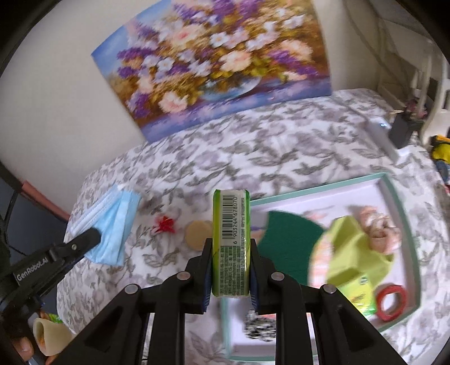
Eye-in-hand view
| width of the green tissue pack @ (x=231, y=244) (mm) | 21 |
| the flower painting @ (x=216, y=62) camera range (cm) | 33 |
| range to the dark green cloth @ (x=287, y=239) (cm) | 17 |
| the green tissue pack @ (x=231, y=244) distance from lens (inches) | 4 |
